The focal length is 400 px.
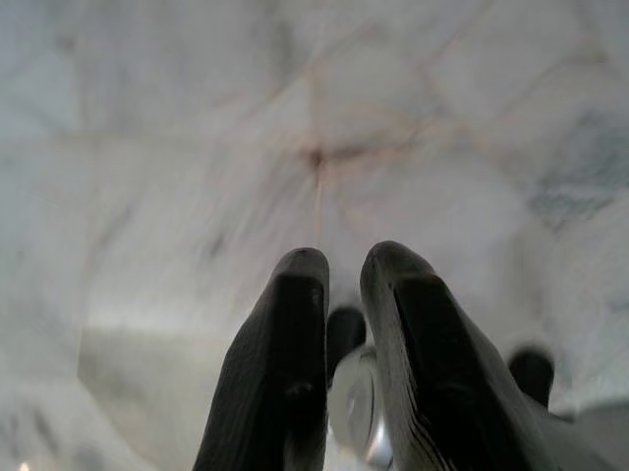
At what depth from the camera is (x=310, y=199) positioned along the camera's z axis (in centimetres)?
65.4

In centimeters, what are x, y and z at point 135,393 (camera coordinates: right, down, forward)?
(-30.1, 26.1, 65.6)

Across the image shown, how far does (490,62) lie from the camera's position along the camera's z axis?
0.735 meters

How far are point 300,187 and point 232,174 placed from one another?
11.5 cm

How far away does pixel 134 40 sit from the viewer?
0.786 m

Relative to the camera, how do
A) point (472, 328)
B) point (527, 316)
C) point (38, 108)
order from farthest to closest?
point (38, 108)
point (527, 316)
point (472, 328)

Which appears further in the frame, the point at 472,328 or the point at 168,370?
the point at 168,370

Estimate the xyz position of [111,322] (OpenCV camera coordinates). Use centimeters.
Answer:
(-34.3, 14.4, 66.2)

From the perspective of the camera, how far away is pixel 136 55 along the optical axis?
77.5cm

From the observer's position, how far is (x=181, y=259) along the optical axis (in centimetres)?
66.0

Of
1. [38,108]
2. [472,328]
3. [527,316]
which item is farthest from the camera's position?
[38,108]

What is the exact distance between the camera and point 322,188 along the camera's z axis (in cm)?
65.4

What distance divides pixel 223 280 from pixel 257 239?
8.6 centimetres

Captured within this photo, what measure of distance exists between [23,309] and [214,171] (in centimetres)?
40.1

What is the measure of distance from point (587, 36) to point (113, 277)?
102.4 centimetres

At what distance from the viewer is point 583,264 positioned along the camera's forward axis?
2.078 feet

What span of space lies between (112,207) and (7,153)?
28.7 cm

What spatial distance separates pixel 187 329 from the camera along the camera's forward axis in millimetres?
657

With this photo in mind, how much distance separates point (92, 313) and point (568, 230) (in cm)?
79.2

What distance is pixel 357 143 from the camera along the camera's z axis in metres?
0.656

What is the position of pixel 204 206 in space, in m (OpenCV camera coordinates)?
(-0.187, -0.049, 0.660)

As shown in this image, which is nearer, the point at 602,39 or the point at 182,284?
the point at 182,284
